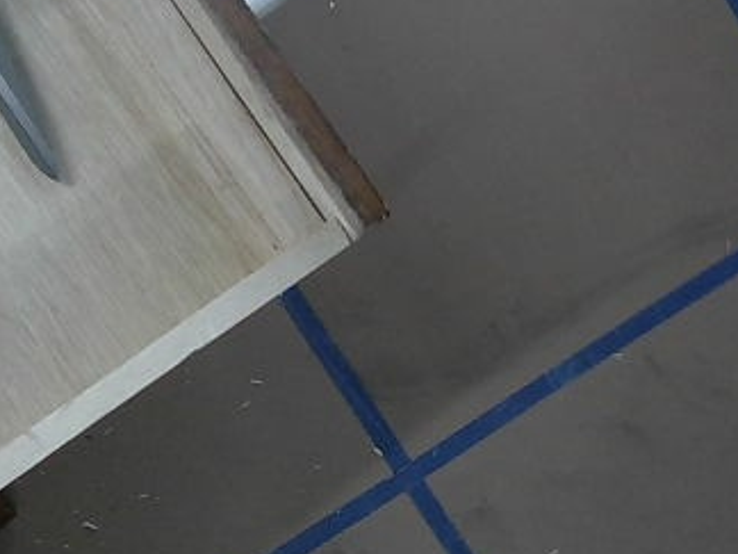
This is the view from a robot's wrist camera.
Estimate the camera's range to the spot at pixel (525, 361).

47.5 cm

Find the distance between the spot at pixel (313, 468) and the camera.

46.6 cm

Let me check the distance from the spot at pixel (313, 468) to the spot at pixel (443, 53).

19.1 cm

